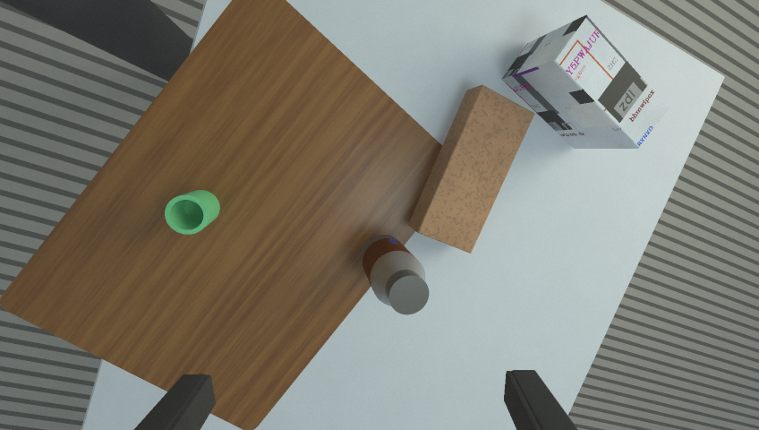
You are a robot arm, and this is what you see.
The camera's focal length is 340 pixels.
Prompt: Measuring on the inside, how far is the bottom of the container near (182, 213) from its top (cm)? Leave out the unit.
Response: 3.0

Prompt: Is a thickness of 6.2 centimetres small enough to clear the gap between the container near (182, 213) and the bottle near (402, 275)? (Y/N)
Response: Y.

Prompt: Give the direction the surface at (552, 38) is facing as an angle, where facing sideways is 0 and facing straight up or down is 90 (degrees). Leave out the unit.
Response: 0

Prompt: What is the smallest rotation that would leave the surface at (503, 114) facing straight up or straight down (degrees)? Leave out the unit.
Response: 0

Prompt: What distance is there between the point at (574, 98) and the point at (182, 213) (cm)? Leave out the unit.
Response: 33.4

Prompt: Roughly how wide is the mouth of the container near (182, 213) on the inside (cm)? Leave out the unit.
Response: 2.3

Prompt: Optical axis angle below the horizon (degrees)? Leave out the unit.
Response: 74

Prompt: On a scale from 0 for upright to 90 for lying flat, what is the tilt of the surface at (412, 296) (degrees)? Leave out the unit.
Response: 90

